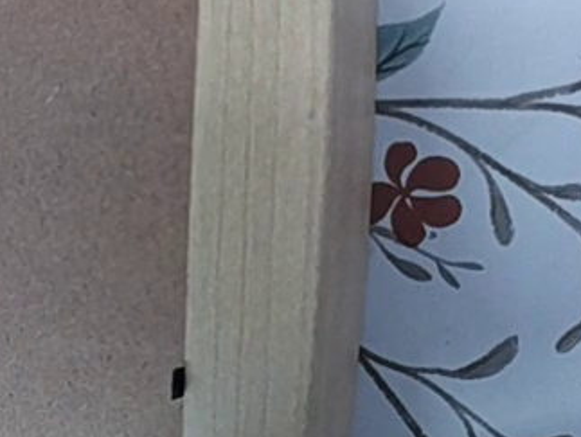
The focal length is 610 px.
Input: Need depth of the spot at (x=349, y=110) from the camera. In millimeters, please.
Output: ~82 mm.
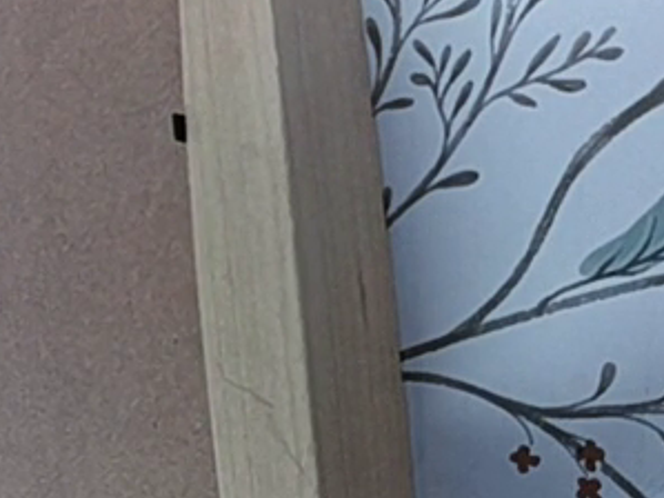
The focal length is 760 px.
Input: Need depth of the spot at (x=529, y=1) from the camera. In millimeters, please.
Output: ~107 mm.
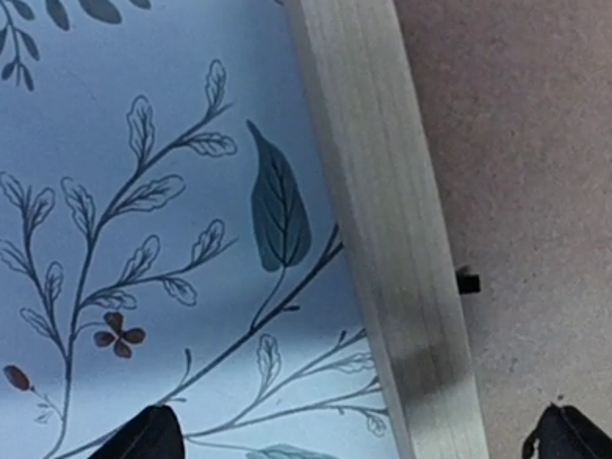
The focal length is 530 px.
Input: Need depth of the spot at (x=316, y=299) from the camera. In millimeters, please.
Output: ~131 mm.
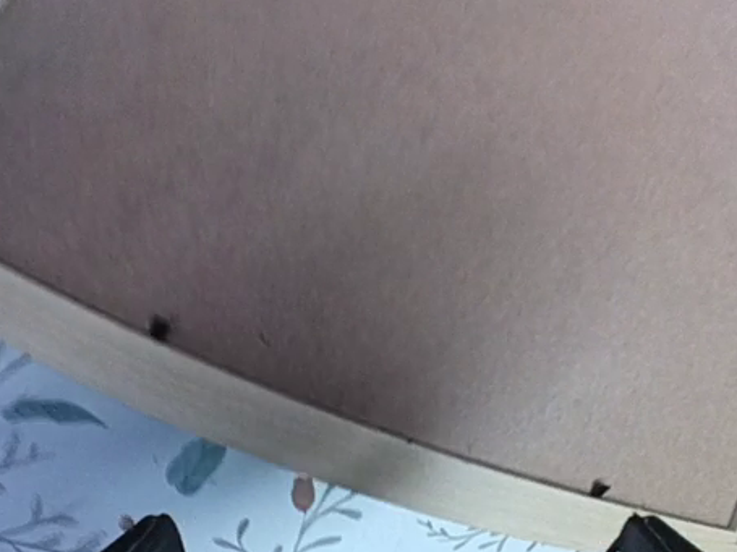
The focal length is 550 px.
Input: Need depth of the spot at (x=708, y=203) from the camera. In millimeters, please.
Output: ~174 mm.
